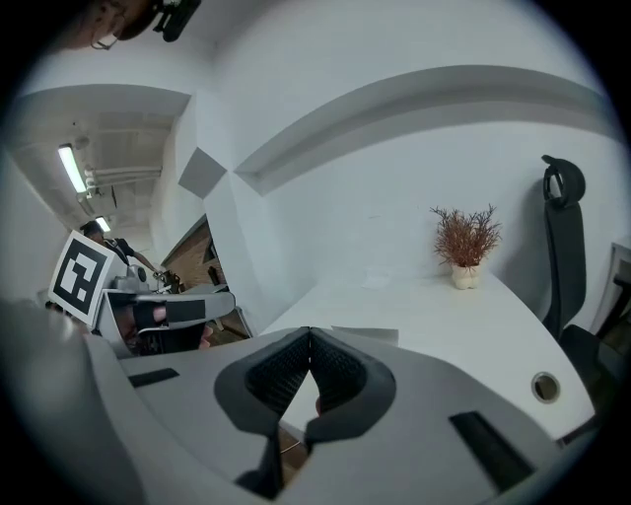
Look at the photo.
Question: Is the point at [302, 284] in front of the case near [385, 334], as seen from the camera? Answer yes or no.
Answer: No

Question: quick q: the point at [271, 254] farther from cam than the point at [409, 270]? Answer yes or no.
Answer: Yes

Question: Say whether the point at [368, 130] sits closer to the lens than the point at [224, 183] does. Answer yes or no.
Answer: Yes

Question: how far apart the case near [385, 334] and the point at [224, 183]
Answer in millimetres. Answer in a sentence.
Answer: As the crow flies, the case near [385, 334] to the point at [224, 183] is 946 mm.

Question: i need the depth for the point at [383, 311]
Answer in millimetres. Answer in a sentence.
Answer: Measured from the camera, the point at [383, 311] is 426 mm away.

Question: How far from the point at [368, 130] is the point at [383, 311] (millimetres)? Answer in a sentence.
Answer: The direct distance between the point at [383, 311] and the point at [368, 130] works out to 679 mm.

